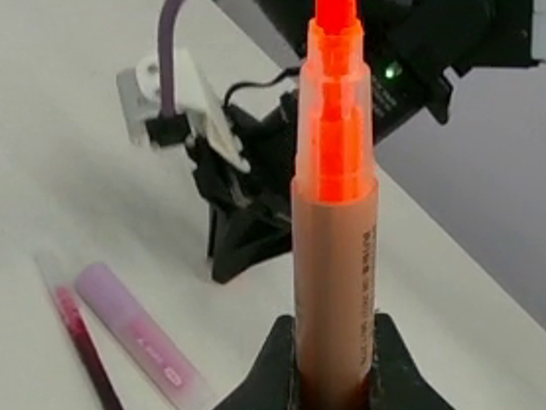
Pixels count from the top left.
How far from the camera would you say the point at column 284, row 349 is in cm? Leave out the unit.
12.3

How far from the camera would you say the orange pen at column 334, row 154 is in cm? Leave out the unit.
9.6

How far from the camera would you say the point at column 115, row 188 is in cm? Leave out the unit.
59.5

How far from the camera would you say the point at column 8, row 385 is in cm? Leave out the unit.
42.6

